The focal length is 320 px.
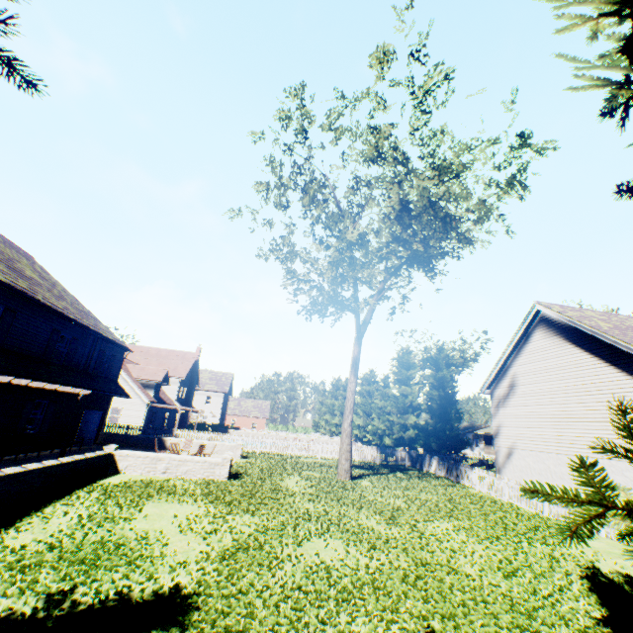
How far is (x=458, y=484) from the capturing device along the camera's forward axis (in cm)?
2088

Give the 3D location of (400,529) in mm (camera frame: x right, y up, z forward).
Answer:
(2643, -6740, 10008)

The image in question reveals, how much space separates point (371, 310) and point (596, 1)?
62.9ft

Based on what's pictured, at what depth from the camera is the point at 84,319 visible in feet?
63.5

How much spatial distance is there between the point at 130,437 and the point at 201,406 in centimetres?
3679

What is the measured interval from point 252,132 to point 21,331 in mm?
14959

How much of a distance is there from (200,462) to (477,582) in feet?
37.1

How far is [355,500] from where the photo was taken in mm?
12891

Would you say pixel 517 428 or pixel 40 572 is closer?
pixel 40 572

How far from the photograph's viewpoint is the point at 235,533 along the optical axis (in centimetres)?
859

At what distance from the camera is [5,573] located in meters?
5.93

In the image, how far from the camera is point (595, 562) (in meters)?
9.11

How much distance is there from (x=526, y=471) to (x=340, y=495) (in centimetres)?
1115

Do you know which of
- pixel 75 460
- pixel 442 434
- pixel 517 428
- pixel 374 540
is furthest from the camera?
pixel 442 434

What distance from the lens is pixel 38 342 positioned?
50.6 ft

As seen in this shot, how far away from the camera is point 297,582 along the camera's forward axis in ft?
21.9

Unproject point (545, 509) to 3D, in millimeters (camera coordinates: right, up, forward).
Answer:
(10072, -8505, 13922)

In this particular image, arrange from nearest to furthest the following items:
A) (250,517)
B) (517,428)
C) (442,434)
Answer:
(250,517), (517,428), (442,434)

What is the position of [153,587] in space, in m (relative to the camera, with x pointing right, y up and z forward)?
(-3.13, -5.21, 6.09)

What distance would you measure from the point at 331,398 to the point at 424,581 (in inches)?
2472

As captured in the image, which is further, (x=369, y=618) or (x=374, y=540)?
(x=374, y=540)

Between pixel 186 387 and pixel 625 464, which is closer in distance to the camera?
pixel 625 464

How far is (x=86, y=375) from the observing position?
19.3m
